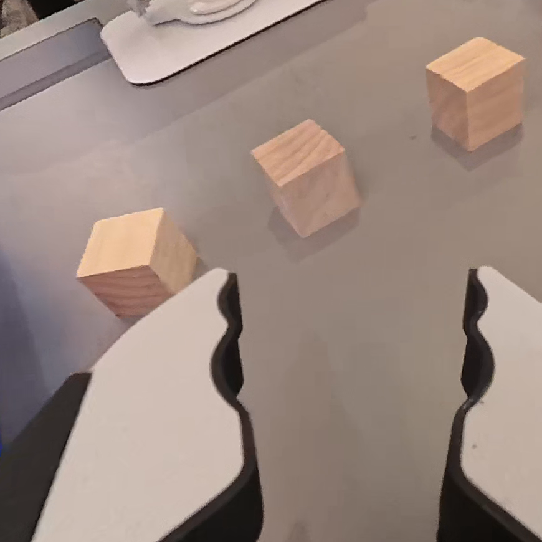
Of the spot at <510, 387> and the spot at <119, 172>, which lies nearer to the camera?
the spot at <510, 387>

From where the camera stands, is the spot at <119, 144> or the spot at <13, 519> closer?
the spot at <13, 519>

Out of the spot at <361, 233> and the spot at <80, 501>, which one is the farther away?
the spot at <361, 233>

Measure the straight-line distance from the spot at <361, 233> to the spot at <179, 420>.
around 20.0 cm

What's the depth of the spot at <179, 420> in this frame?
around 8.3 cm

